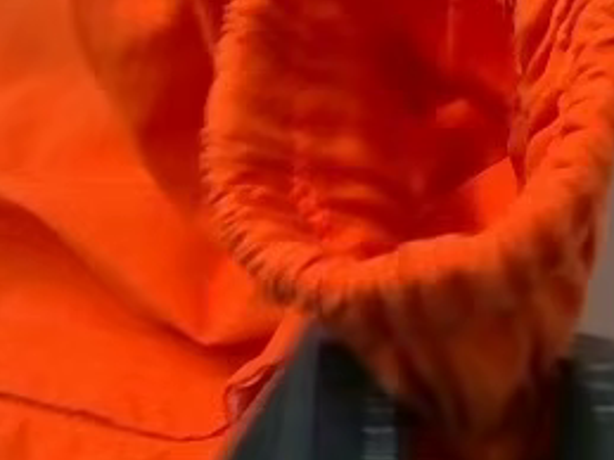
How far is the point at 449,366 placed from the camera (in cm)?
7.0

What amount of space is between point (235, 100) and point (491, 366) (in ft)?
0.115

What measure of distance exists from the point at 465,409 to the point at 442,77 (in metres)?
0.060

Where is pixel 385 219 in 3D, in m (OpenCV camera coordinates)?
(0.008, -0.001, 0.092)

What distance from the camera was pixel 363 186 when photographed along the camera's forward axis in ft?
0.307

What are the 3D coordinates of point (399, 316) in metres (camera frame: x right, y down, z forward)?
(0.007, 0.006, 0.067)

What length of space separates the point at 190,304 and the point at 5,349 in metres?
0.037

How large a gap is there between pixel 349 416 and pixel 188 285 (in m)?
0.092

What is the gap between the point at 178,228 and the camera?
6.45 inches

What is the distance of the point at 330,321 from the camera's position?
0.229 feet

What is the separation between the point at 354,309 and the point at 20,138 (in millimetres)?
137

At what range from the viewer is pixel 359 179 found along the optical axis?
0.309 feet

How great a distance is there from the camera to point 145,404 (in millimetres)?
154

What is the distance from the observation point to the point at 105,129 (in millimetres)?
181

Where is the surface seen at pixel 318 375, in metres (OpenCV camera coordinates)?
(0.001, 0.011, 0.072)

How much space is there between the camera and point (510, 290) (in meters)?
0.066

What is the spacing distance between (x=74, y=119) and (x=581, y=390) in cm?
13.6

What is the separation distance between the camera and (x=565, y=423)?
0.242 feet
